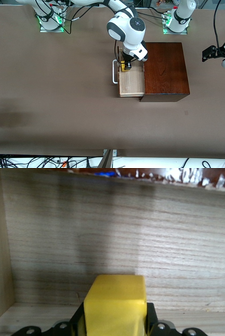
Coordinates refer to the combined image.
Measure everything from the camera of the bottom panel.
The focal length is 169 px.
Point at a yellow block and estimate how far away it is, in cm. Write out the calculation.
Location: (115, 311)
Edges: (84, 312), (146, 312)
Apparent span = 146 - 84 = 62 px
Actual span ≈ 4.9 cm
Depth = focal length · actual span / apparent span = 169 · 4.9 / 62 = 13.4 cm
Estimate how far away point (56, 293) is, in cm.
19.7
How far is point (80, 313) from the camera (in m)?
0.135
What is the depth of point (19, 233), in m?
0.177
